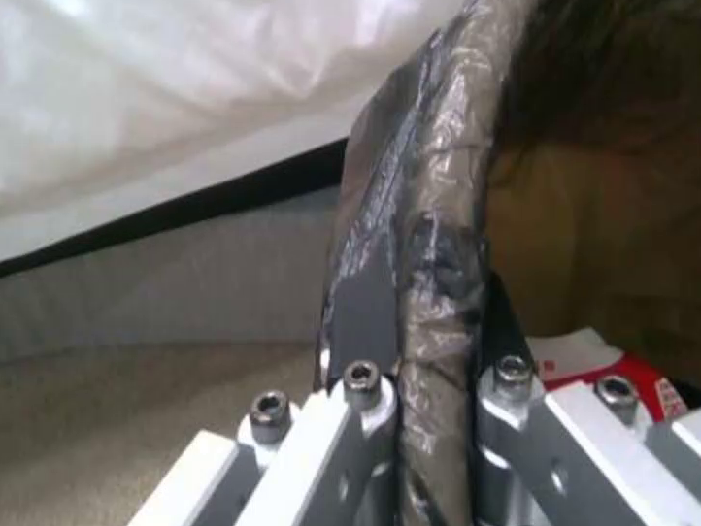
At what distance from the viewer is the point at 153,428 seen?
22.16 inches

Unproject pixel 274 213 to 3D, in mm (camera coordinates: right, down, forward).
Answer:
(-93, -46, 584)

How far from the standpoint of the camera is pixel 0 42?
13.26 inches

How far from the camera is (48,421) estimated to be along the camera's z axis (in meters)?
0.567

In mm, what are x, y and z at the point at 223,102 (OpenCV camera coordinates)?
(-106, -102, 400)

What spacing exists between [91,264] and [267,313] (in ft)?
0.695

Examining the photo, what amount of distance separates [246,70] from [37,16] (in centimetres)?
14.5

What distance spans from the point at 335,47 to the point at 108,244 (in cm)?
34.0

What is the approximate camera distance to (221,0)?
0.356 m

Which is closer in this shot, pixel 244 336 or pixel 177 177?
pixel 177 177

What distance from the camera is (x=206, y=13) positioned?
0.359 m

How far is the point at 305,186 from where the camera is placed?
22.57 inches

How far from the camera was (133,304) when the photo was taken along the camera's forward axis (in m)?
0.606

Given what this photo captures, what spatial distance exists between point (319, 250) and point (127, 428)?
0.897ft

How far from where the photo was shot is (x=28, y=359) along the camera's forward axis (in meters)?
0.617

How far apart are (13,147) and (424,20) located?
0.337 meters

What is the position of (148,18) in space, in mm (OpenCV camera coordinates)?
(-149, -136, 351)

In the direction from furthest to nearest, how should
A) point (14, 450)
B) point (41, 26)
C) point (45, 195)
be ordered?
point (14, 450)
point (45, 195)
point (41, 26)

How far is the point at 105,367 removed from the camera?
0.609 meters

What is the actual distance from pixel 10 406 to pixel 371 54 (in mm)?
529

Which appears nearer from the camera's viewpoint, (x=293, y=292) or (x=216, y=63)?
(x=216, y=63)

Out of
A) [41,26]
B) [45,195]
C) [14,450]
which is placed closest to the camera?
[41,26]
